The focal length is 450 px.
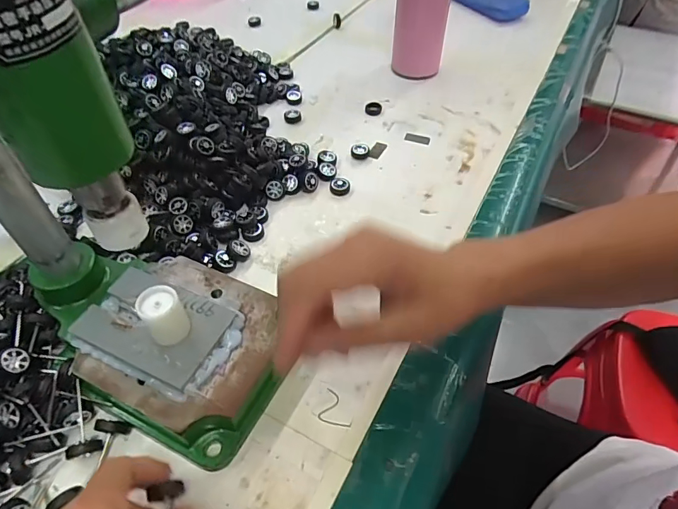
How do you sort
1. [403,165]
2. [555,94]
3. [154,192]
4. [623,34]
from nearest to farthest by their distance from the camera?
1. [154,192]
2. [403,165]
3. [555,94]
4. [623,34]

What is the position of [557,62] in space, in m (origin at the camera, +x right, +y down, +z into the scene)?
(0.305, -0.268, 0.625)

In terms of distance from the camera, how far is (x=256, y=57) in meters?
0.617

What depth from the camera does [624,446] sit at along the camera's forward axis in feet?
1.413

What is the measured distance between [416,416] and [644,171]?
5.865 ft

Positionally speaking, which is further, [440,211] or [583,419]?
[583,419]

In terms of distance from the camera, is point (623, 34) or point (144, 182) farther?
point (623, 34)

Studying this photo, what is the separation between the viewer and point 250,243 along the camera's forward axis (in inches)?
15.56

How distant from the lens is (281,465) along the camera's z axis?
279mm

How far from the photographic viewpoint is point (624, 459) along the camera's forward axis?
41.2 centimetres

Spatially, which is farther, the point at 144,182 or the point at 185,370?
the point at 144,182

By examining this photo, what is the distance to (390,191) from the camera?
443 mm

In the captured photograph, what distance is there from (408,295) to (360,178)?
24.3 cm

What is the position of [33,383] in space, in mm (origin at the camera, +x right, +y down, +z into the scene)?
(-198, 83, 291)

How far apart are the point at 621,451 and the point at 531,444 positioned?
10.5cm

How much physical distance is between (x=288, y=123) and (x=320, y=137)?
4.6 centimetres

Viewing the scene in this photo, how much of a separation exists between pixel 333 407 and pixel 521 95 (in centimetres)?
47.0

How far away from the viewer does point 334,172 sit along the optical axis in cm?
45.6

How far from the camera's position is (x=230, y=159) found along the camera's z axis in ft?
1.385

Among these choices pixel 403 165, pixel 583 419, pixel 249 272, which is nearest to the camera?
pixel 249 272

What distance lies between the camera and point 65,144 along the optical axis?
175mm

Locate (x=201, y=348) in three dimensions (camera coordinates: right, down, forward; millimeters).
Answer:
(-88, 60, 288)

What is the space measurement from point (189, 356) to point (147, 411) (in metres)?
0.039
